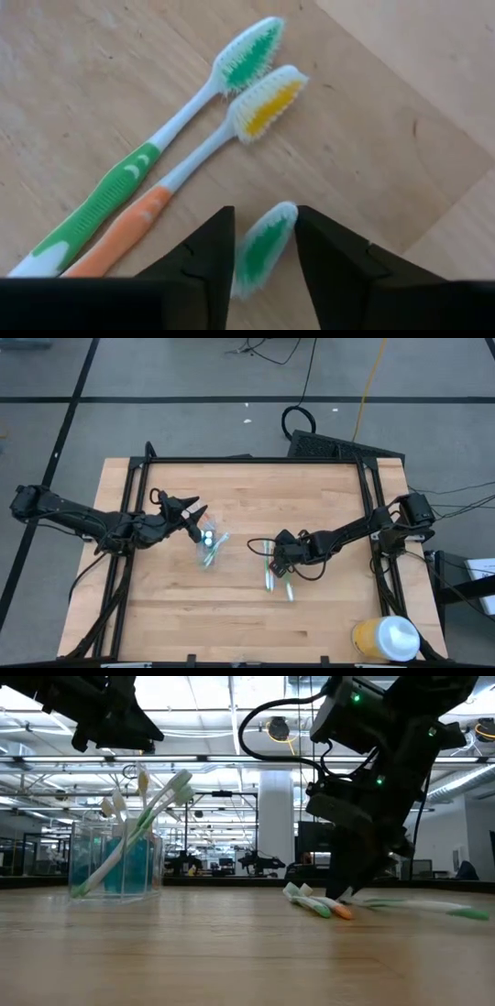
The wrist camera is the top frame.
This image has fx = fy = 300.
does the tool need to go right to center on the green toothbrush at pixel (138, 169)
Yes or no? no
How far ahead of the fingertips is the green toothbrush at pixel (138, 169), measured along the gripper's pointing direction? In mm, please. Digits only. 6
